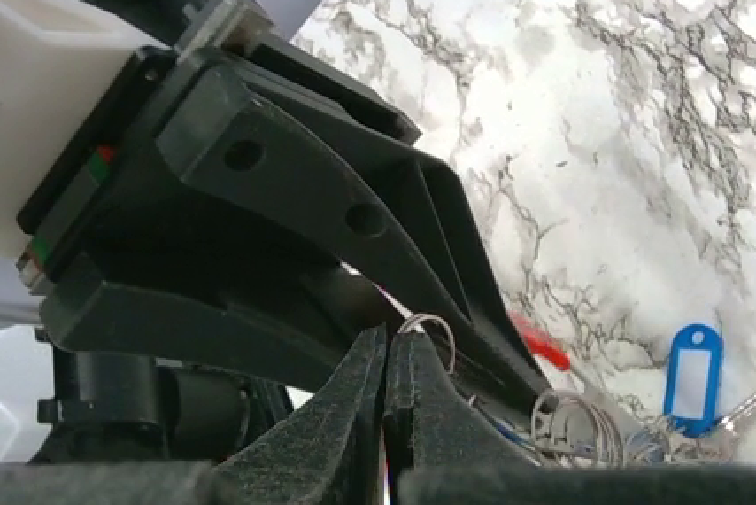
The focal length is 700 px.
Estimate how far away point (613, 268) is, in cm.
34.4
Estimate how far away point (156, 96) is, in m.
0.132
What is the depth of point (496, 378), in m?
0.180
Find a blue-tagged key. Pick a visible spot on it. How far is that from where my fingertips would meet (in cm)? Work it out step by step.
Where the fingertips would meet: pixel (392, 342), depth ≈ 14.9 cm
Blue-tagged key: pixel (698, 346), depth ≈ 30.8 cm
Ahead = object depth - fingertip depth = 30.8 - 14.9 = 15.9 cm
Right of the fingertips ≈ 12.8 cm
Down from the fingertips ≈ 2.2 cm
Total distance = sqrt(ahead^2 + right^2 + down^2) = sqrt(15.9^2 + 12.8^2 + 2.2^2) = 20.5 cm
